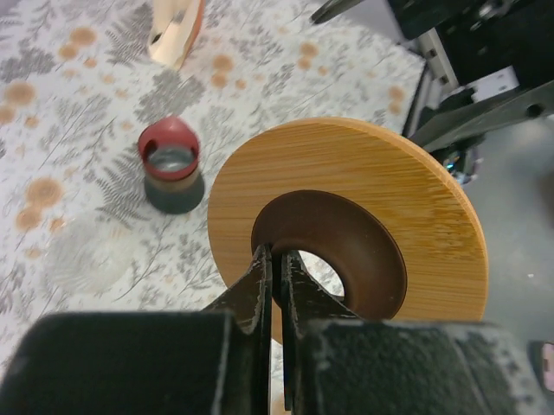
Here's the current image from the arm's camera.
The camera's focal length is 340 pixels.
How far is the spot at pixel 507,105 from me, looking through this camera? Use a full sentence. -> The photo places the spot at pixel 507,105 at a depth of 186 mm.
From this vantage point, how far off is the spot at pixel 34,220? Use a full sentence. -> In this image, the depth of the spot at pixel 34,220 is roughly 462 mm.
Please report the distance between the lens and the spot at pixel 130,22. Use a full sentence. -> The spot at pixel 130,22 sits 610 mm from the camera.
Of the two, the spot at pixel 530,309 and the spot at pixel 96,296, which is closest to the camera? Use a full sentence. -> Of the spot at pixel 530,309 and the spot at pixel 96,296, the one in front from the camera's view is the spot at pixel 96,296.
distance camera the spot at pixel 353,290
Use a full sentence. -> The photo places the spot at pixel 353,290 at a depth of 131 mm.
